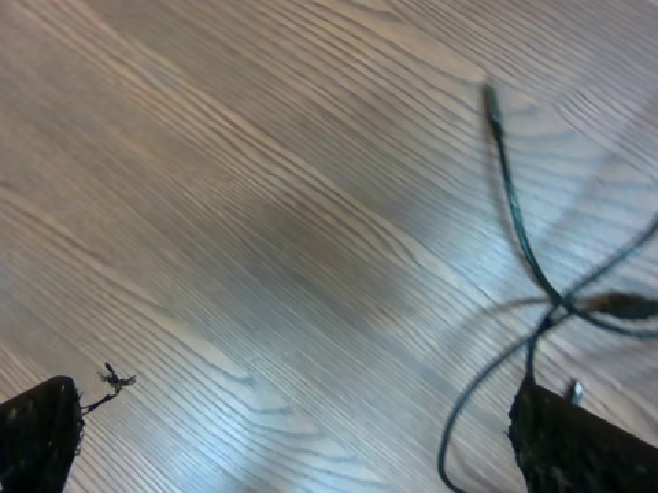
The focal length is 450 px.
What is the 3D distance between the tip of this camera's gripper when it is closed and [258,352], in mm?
264

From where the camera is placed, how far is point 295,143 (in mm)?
335

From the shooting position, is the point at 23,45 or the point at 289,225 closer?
the point at 289,225

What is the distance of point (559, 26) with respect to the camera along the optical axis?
1.009ft

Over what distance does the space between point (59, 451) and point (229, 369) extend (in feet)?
0.91

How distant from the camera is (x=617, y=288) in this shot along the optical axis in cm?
31.2

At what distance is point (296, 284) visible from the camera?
34.2cm

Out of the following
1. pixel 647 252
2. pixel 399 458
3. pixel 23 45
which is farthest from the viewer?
pixel 23 45

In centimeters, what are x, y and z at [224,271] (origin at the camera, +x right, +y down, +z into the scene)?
(-8.3, 2.0, 34.9)

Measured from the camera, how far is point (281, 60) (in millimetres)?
334

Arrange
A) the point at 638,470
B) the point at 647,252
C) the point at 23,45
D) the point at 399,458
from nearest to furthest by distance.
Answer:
the point at 638,470 < the point at 647,252 < the point at 399,458 < the point at 23,45

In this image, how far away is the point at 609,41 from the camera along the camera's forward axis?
0.998 ft

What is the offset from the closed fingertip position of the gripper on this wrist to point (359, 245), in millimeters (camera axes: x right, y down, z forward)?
(29, -34, 238)

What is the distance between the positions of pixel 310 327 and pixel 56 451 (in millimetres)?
262

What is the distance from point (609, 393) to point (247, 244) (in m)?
0.28

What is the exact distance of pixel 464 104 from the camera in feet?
1.04

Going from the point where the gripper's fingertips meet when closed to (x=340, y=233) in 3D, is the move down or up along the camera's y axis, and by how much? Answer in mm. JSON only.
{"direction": "up", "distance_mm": 44}

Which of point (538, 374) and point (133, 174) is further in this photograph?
point (133, 174)

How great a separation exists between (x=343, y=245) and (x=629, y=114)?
21.0cm

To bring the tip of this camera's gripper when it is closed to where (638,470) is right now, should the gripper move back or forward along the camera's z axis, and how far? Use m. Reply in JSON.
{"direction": "back", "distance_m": 0.030}

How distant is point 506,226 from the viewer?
0.32 metres

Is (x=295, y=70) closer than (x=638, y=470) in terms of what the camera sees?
No

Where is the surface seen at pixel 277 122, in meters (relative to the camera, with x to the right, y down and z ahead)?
(-0.039, -0.094, 0.337)

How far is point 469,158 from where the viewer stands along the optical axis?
0.32m

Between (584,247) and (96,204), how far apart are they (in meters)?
0.37

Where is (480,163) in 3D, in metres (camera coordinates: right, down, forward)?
(0.106, -0.058, 0.319)

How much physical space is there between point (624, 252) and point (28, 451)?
34.6 centimetres
